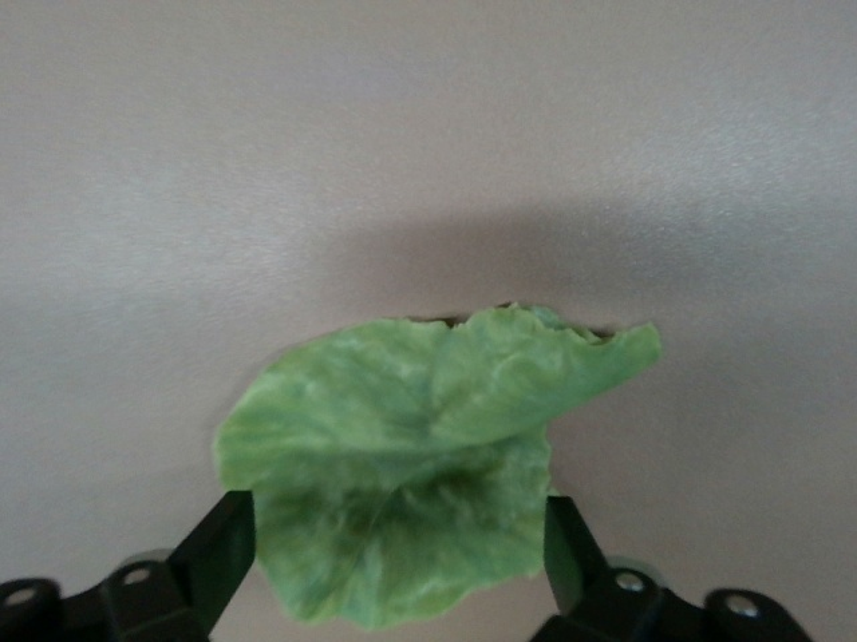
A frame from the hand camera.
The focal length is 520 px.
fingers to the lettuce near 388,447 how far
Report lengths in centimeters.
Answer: Approximately 2.4 centimeters.
